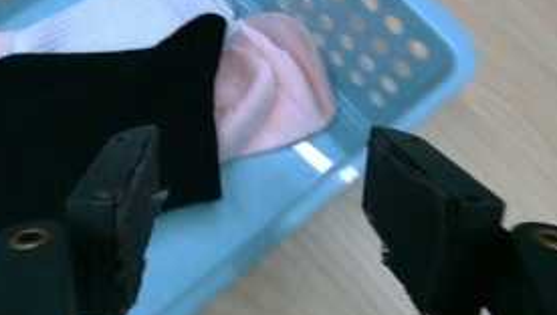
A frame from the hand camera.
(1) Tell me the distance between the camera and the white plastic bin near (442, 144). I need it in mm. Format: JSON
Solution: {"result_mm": null}
(2) The point at (214, 29): less than 100 mm from camera? Format: JSON
Solution: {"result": false}
(3) distance camera the point at (491, 221)
I need it in mm. Format: JSON
Solution: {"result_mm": 73}
(4) Locate the black sock and estimate the distance from the camera (mm). Format: JSON
Solution: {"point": [69, 132], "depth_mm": 197}
